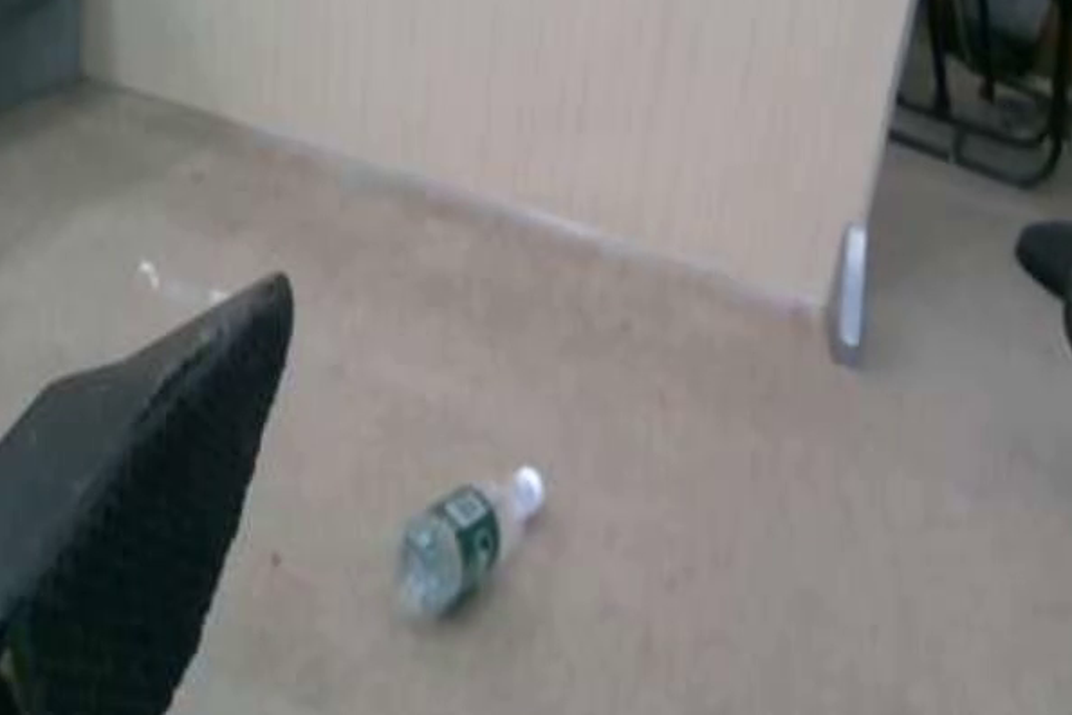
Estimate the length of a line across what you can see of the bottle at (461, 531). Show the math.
Actual span ≈ 6.6 cm
Edges: (434, 504), (496, 566)
Span in the image = sqrt((496 - 434)^2 + (566 - 504)^2) = 88 px
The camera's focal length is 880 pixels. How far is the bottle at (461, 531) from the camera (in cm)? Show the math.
Distance = focal length * actual span / span in the image = 880 * 6.6 / 88 = 66.0 cm
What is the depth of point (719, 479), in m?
0.922
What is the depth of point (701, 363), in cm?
112.0
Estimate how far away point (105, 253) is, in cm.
104.6
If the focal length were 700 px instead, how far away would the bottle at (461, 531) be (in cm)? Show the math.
Distance = focal length * actual span / span in the image = 700 * 6.6 / 88 = 52.5 cm
